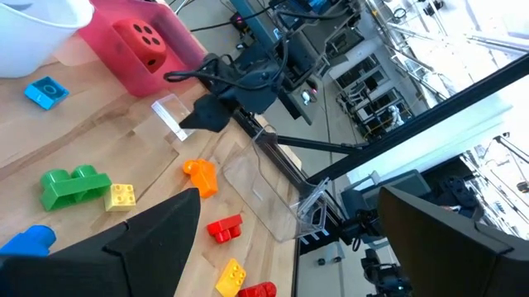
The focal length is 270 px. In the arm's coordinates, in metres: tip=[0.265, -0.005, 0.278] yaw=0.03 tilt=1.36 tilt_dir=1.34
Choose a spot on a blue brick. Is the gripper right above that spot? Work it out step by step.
Blue brick: at (45, 91)
Where the gripper would land: below the image
Offset right in the image ≈ -0.142 m
Offset up in the image ≈ 0.242 m
Image right, in the arm's axes = (cos(yaw), sin(yaw)) = (cos(0.03), sin(0.03)) = (1.000, 0.030)
Image up, in the arm's axes = (-sin(yaw), cos(yaw)) = (-0.030, 1.000)
Move = offset right · image right + offset up · image up = -0.142 · (1.000, 0.030) + 0.242 · (-0.030, 1.000) = (-0.149, 0.238) m
New position = tip + move = (0.265, -0.005) + (-0.149, 0.238) = (0.116, 0.233) m
Length of the move = √((-0.149)² + 0.238²) = 0.281 m
Lined up (within 0.02 m)? 0.281 ≥ 0.02, so no
